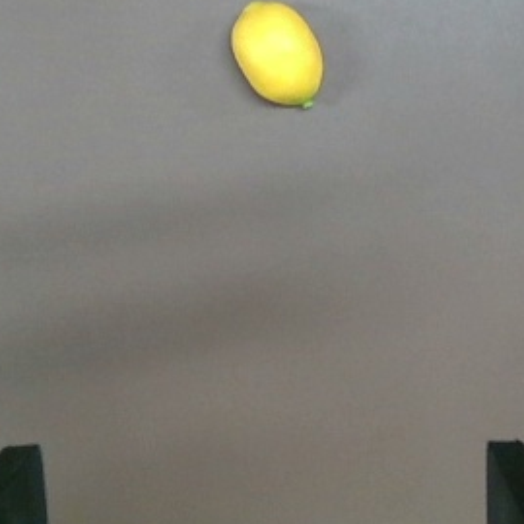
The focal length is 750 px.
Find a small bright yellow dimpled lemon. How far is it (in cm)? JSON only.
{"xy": [276, 45], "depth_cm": 57.3}
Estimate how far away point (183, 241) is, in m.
0.655
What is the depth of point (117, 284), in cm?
66.1
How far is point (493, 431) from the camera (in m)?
0.675
